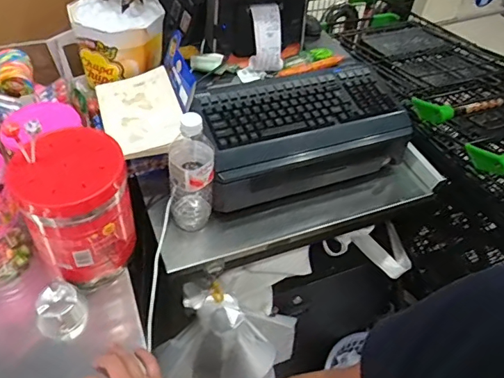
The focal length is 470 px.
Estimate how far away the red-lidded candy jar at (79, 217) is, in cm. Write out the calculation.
Edge pixels: (47, 133), (116, 274)
Actual size ≈ 23.6 cm
Apparent size = √((116 - 47)² + (274 - 133)²) = 157 px
Depth = focal length × actual size / apparent size = 470 × 23.6 / 157 = 70.6 cm
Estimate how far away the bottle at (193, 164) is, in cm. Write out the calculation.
Edge pixels: (190, 111), (190, 231)
Actual size ≈ 19.3 cm
Apparent size = 231 - 111 = 120 px
Depth = focal length × actual size / apparent size = 470 × 19.3 / 120 = 75.6 cm
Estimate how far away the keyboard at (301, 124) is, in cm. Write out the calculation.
Edge pixels: (208, 133), (389, 90)
Actual size ≈ 35.7 cm
Apparent size = √((389 - 208)² + (133 - 90)²) = 186 px
Depth = focal length × actual size / apparent size = 470 × 35.7 / 186 = 90.2 cm
